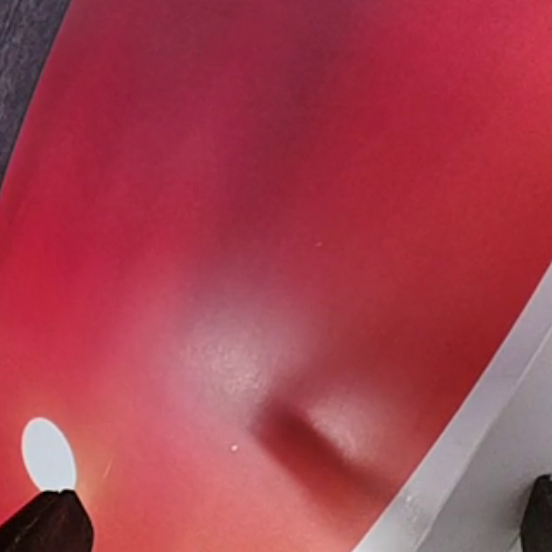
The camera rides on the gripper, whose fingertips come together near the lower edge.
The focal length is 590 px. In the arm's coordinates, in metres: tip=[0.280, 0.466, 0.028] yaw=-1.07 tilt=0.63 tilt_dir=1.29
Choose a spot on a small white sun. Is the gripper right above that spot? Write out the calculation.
Small white sun: pixel (47, 452)
Spot straight below the gripper: (345, 483)
Offset right in the picture ≈ -0.091 m
Offset up in the picture ≈ -0.012 m, after correcting for the viewing angle (in raw pixels, the point is above the landing spot)
Picture right, in the arm's axes = (cos(yaw), sin(yaw)) = (cos(-1.07), sin(-1.07)) = (0.480, -0.877)
Picture up, in the arm's axes = (-sin(yaw), cos(yaw)) = (0.877, 0.480)
Move = offset right * picture right + offset up * picture up = -0.091 * (0.480, -0.877) + (-0.012) * (0.877, 0.480) = (-0.054, 0.074) m
Target = tip + move = (0.280, 0.466) + (-0.054, 0.074) = (0.226, 0.540) m
Length of the move = sqrt((-0.054)^2 + 0.074^2) = 0.092 m
Lined up (within 0.02 m)? 0.092 >= 0.02, so no
